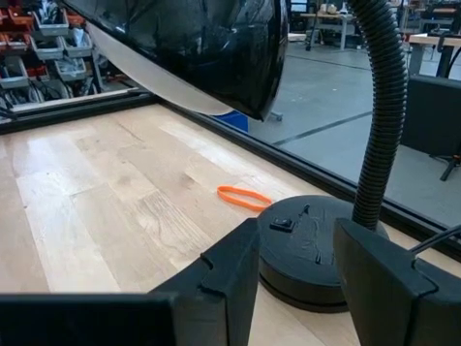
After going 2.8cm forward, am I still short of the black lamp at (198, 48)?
Yes
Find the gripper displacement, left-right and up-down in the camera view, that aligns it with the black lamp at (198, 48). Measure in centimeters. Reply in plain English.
Translate 4.3cm left and 6.0cm up.
